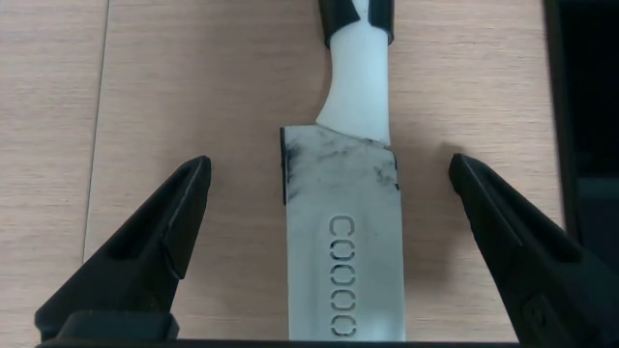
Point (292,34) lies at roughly 15.3 centimetres from the camera.
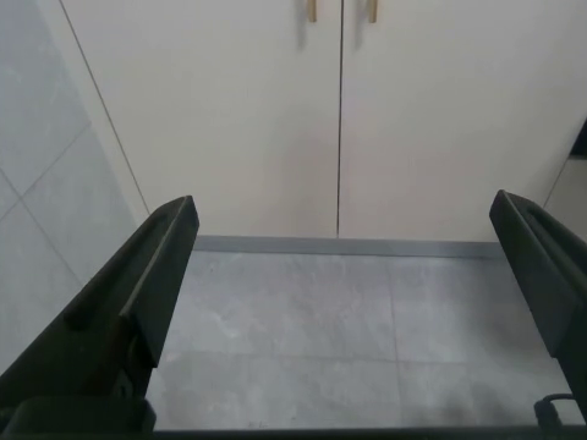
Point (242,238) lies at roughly 97.0 centimetres from the camera.
